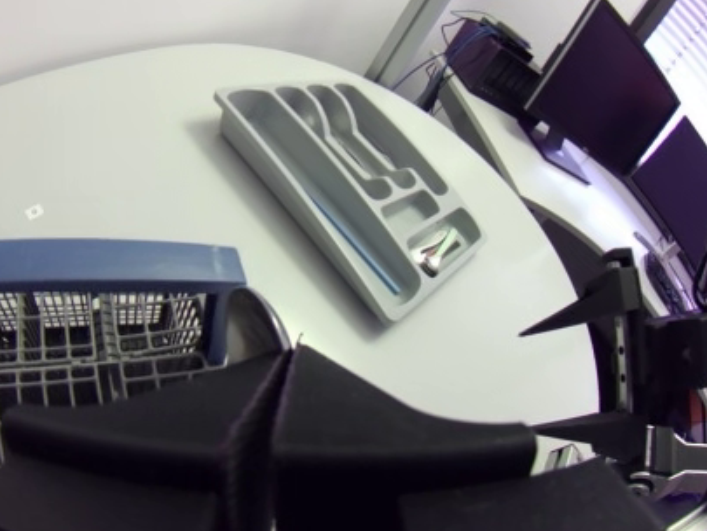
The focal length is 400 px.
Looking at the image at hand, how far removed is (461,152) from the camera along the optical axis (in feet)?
2.713

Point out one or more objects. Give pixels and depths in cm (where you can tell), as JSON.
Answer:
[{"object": "organizer", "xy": [350, 187], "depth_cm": 47.8}, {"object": "basket", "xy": [27, 344]}]

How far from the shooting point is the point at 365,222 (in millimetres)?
481

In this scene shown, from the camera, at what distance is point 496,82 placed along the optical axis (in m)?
1.154

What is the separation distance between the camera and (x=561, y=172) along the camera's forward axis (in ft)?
3.949

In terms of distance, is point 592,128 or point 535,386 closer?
point 535,386

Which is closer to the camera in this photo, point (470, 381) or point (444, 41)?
point (470, 381)

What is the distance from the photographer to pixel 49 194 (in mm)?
317

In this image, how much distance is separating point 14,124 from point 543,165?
130.8 cm

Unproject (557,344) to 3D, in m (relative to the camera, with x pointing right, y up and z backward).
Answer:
(0.346, -0.134, -0.596)

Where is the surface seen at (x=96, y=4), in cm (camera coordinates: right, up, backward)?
(-37.0, 39.1, -40.0)

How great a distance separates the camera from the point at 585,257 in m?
2.012

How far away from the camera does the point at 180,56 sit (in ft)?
1.837

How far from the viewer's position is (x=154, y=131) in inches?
17.16

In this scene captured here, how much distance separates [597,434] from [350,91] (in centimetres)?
61.8

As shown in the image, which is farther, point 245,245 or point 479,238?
point 479,238

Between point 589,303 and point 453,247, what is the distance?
34.6 cm

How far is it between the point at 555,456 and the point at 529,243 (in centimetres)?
43.4
